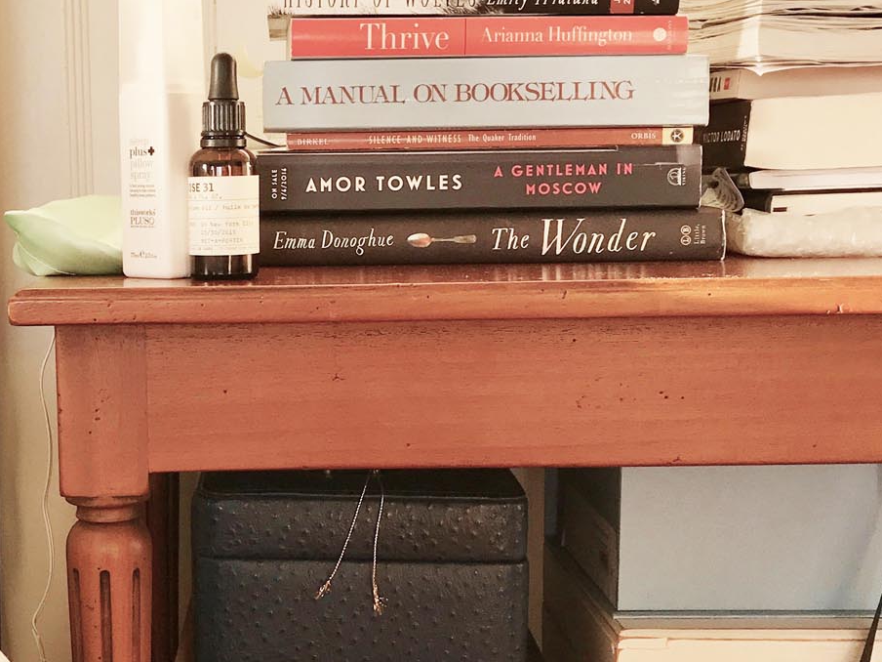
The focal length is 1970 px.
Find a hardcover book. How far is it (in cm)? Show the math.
Location: (494, 238)
Opposite edges: (260, 238), (724, 234)
Size in the image = sqrt((724 - 260)^2 + (238 - 234)^2) = 464 px
Physical size: about 23.3 cm
Distance = focal length * physical size / size in the image = 1970 * 23.3 / 464 = 98.9 cm
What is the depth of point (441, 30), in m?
0.995
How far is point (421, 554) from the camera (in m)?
1.009
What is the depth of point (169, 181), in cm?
95.9
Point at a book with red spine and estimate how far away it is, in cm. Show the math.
Location: (480, 37)
Opposite edges: (289, 37), (683, 33)
Size in the image = sqrt((683 - 289)^2 + (37 - 33)^2) = 394 px
Physical size: about 19.9 cm
Distance = focal length * physical size / size in the image = 1970 * 19.9 / 394 = 99.5 cm
